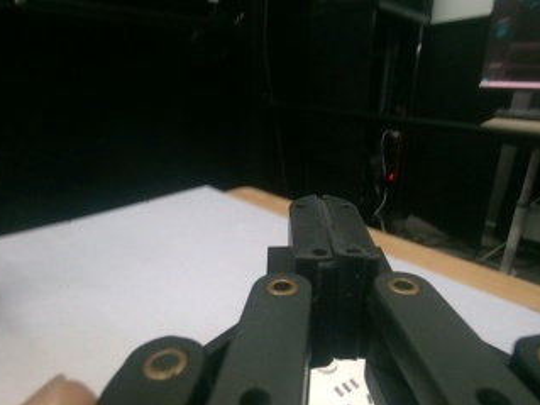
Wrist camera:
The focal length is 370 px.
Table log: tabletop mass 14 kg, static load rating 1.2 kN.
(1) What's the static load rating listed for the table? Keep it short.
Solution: 1.2 kN
(2) The point at (36, 299) to the spot at pixel (336, 380), how far, in centimeters? Roughly is fine.
Solution: about 31 centimetres
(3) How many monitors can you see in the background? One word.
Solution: One
(4) How much more distant from the viewpoint is the point at (440, 60) than the point at (246, 48), in centimeters? Roughly is fine.
Solution: about 44 centimetres
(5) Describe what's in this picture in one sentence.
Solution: A black gripper reaches over a table covered by a white sheet, with a dark background, a small red light and part of a monitor on a desk at the right.
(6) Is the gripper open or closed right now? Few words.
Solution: Closed, jaws together
